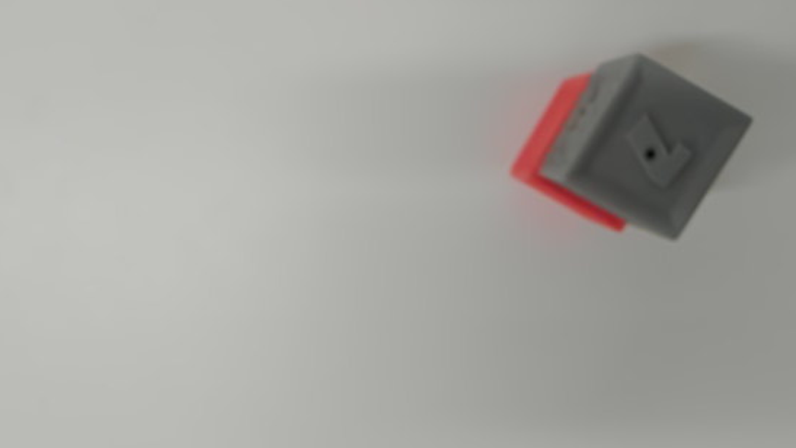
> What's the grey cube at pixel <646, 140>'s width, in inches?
2.7 in, roughly.
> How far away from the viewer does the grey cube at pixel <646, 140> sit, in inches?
It's roughly 11.6 in from the lens.
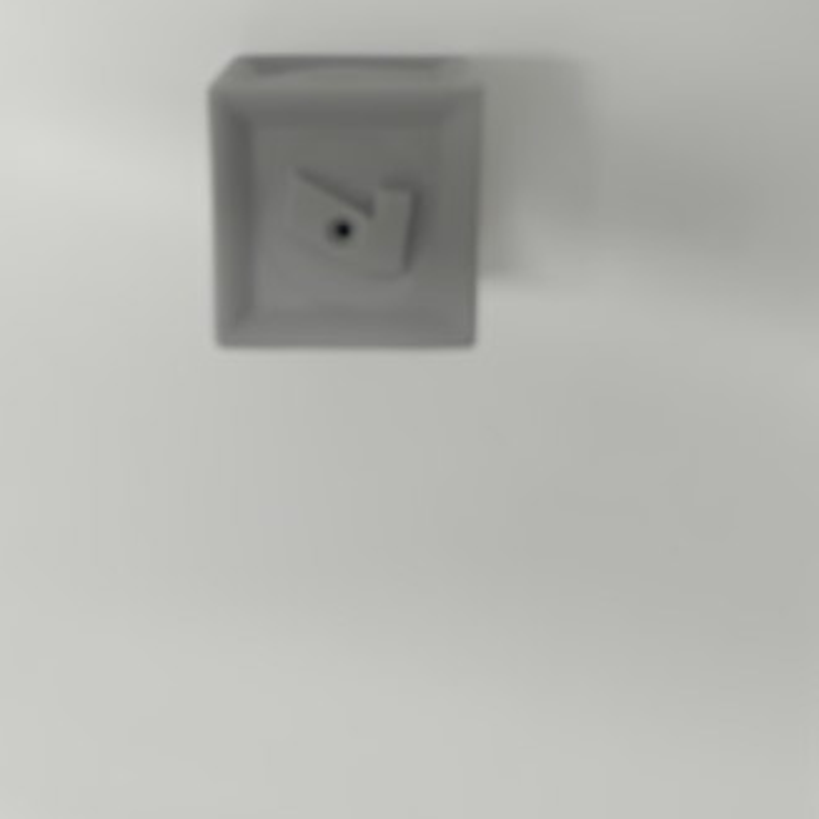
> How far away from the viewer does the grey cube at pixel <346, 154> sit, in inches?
It's roughly 10.0 in from the lens.
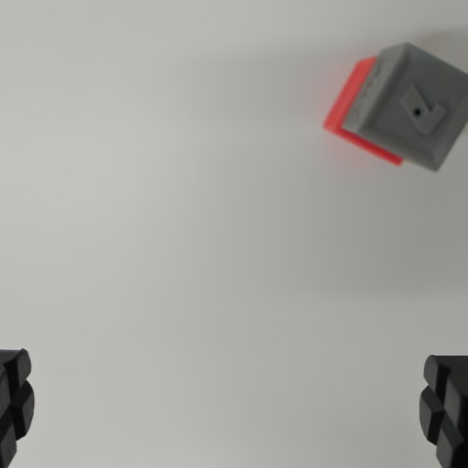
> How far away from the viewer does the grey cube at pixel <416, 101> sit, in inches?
It's roughly 11.2 in from the lens.
